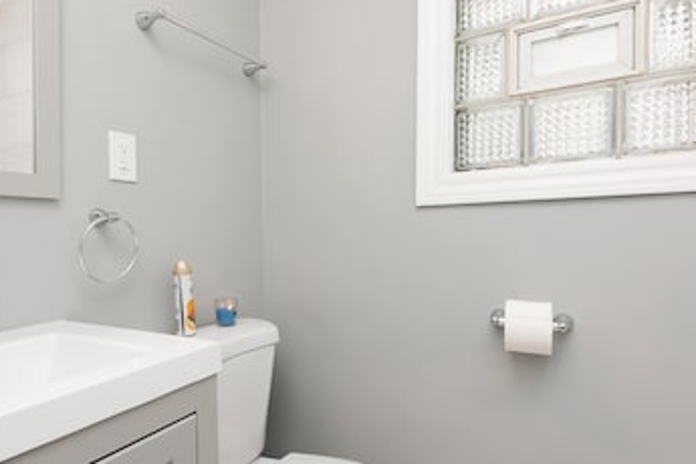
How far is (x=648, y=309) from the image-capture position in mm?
1249

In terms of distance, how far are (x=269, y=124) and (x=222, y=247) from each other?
1.61ft

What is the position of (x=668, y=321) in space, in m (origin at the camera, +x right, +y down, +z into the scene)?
(0.74, 0.21, 1.23)

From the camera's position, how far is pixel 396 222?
1.52 meters

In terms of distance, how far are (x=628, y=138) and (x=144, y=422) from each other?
1.30 meters

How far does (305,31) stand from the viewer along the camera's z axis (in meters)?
1.66

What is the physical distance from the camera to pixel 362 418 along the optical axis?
1.56m

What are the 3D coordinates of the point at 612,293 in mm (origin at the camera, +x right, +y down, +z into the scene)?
(638, 152, 1278)

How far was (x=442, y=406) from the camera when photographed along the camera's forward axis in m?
1.46

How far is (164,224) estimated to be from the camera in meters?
1.33

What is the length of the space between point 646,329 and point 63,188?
1430 mm

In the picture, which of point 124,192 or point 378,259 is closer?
point 124,192

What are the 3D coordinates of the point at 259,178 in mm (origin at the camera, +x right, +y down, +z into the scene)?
(-338, -196, 1725)

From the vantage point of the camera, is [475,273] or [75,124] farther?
[475,273]

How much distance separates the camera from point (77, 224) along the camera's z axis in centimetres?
109

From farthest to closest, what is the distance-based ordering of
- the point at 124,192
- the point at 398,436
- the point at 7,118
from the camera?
the point at 398,436 → the point at 124,192 → the point at 7,118

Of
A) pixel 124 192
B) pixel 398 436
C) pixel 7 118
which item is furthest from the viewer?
pixel 398 436

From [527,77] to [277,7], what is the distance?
35.0 inches

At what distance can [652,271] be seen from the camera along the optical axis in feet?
4.08

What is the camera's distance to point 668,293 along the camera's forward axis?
1235 mm

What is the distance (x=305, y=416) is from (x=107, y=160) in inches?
41.7

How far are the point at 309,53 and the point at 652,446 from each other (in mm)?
1471

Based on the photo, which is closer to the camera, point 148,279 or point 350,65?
point 148,279
